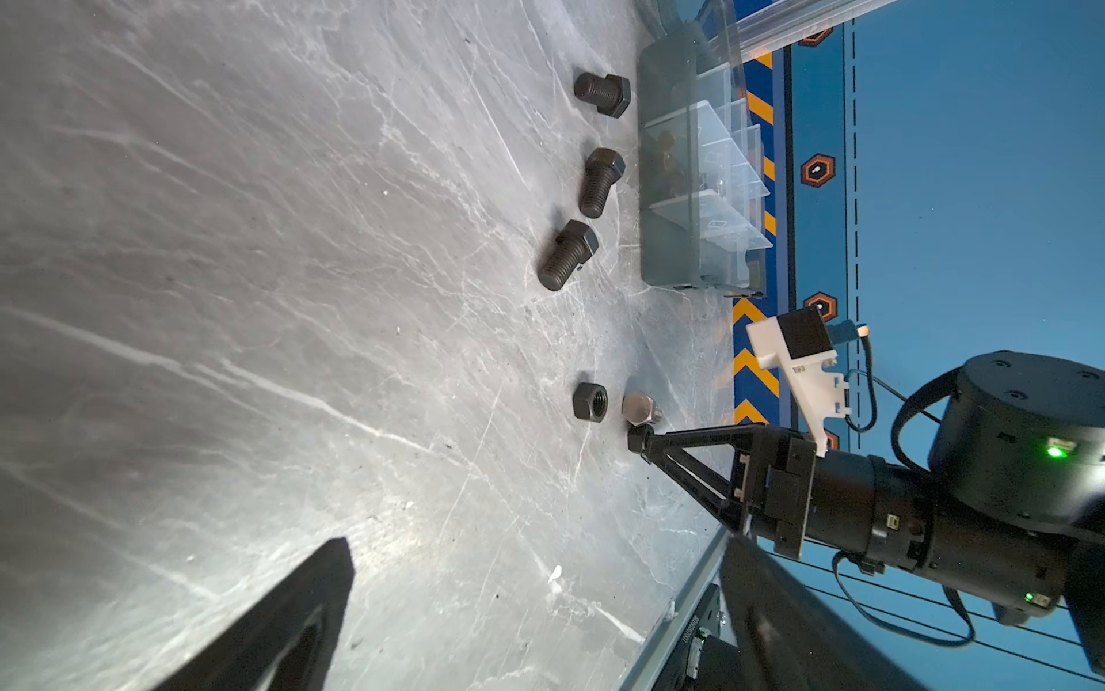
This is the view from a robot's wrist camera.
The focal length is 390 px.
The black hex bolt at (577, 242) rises 0.9 in from the table.
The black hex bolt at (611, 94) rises 0.9 in from the table.
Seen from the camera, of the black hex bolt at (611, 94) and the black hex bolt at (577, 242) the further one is the black hex bolt at (611, 94).
